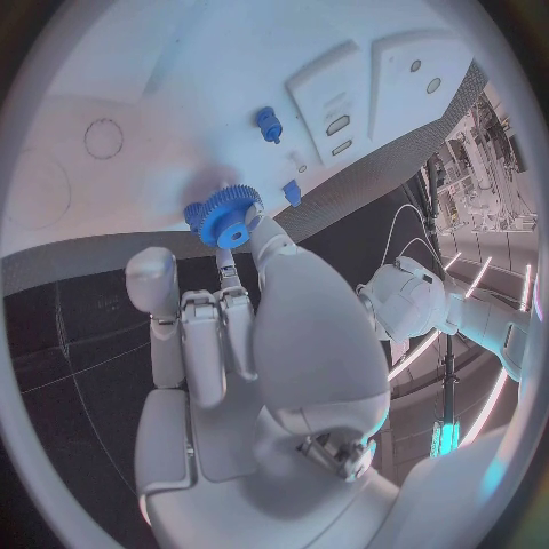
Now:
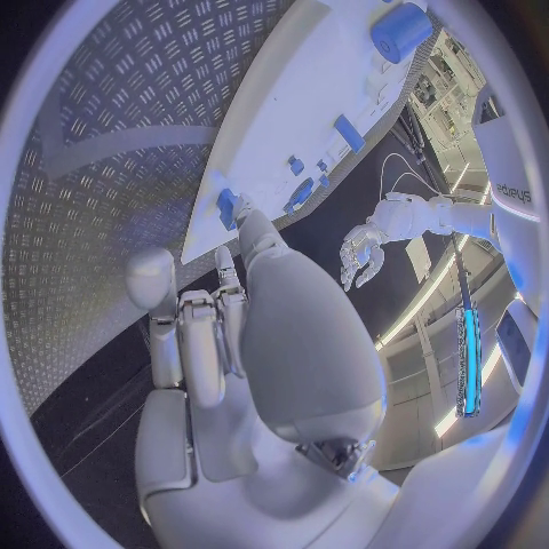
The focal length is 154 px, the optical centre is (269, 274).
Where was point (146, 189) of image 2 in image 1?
moved
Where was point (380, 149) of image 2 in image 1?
[386, 204]
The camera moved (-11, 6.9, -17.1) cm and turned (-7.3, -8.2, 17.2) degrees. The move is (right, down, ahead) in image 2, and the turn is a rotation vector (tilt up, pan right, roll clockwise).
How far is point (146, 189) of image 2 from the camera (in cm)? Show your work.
Same point in image 1: it moved, so can't triangulate
Depth ≈ 7.2 cm
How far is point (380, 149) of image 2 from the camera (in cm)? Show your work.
Same point in image 1: (386, 204)
Lens distortion: too large to triangulate
Depth ≈ 61.7 cm
